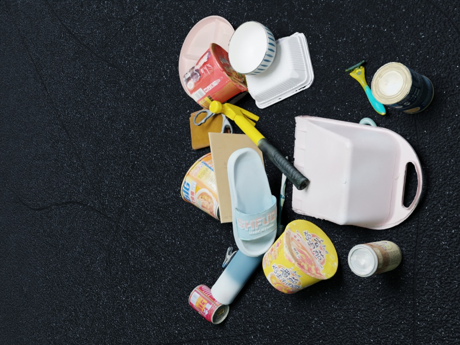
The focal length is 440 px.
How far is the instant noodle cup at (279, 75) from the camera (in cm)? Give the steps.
Endpoints: (247, 85), (310, 55)
True size: about 16.4 cm
Apparent size = sqrt((310 - 247)^2 + (85 - 55)^2) = 70 px
Depth = focal length * true size / apparent size = 440 * 16.4 / 70 = 103.1 cm
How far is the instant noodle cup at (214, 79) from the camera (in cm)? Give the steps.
Endpoints: (210, 44), (243, 92)
True size: about 14.3 cm
Apparent size = sqrt((243 - 210)^2 + (92 - 44)^2) = 58 px
Depth = focal length * true size / apparent size = 440 * 14.3 / 58 = 108.5 cm
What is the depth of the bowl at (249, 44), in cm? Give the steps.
Endpoints: (252, 21), (252, 74)
True size: about 12.2 cm
Apparent size = 74 - 21 = 53 px
Depth = focal length * true size / apparent size = 440 * 12.2 / 53 = 101.3 cm
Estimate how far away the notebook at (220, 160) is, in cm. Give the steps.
Endpoints: (216, 132), (228, 222)
True size: about 21.5 cm
Apparent size = sqrt((228 - 216)^2 + (222 - 132)^2) = 91 px
Depth = focal length * true size / apparent size = 440 * 21.5 / 91 = 104.0 cm
